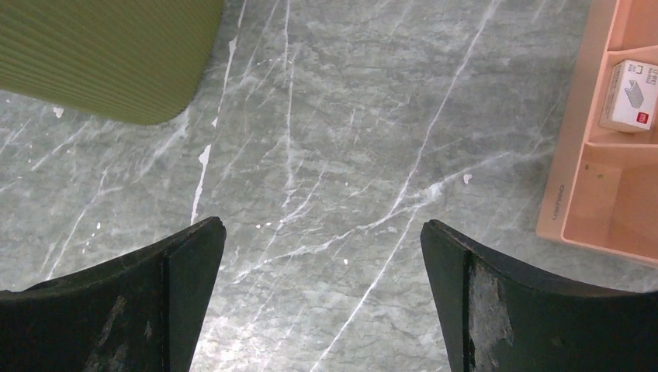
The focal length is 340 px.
how far do I still have to push forward to be even with the orange desk organiser near column 599, row 205
(Unit: cm) Answer: 10.2 centimeters along the approach axis.
Compute the distance along the gripper's forward axis from the finger tips to the large container near column 105, row 57. (Unit: cm) Answer: 12.9 centimeters ahead.
Check: the orange desk organiser near column 599, row 205 lies to the left of the end effector? Answer: No
Identify whether the large container near column 105, row 57 is left or right of the gripper in the image. Answer: Confirmed: left.
